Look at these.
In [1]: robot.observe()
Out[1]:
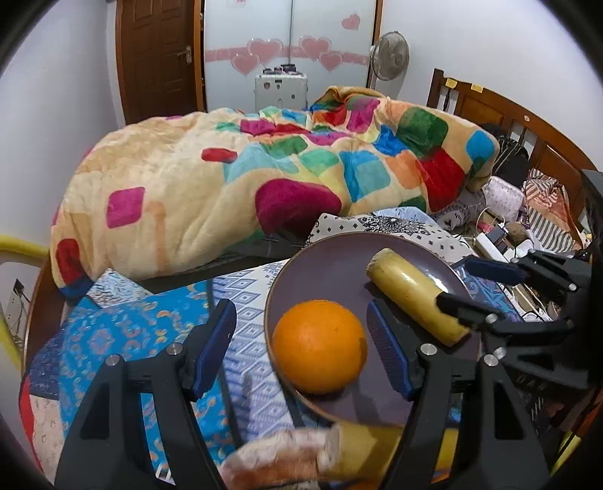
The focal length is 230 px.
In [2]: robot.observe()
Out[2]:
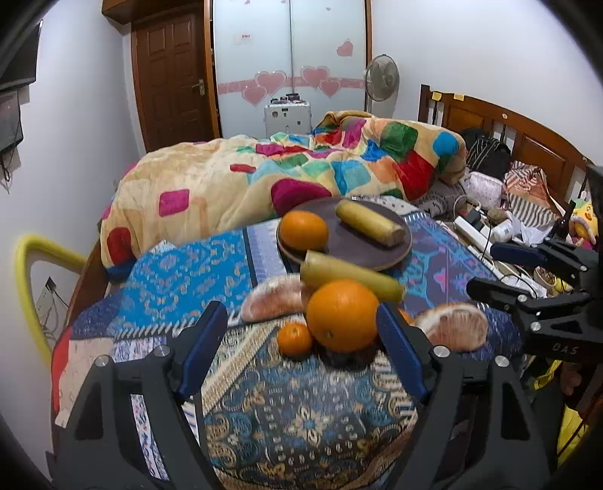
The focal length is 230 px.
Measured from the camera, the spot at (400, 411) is 142 mm away.
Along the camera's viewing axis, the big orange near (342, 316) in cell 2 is 170 mm out.
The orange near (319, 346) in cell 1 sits 122 mm from the camera.
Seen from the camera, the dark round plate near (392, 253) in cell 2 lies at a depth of 292 mm.
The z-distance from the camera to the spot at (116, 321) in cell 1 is 167 mm.
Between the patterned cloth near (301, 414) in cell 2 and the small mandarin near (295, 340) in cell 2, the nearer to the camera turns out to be the patterned cloth.
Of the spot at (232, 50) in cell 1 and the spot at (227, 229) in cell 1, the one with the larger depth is the spot at (232, 50) in cell 1.
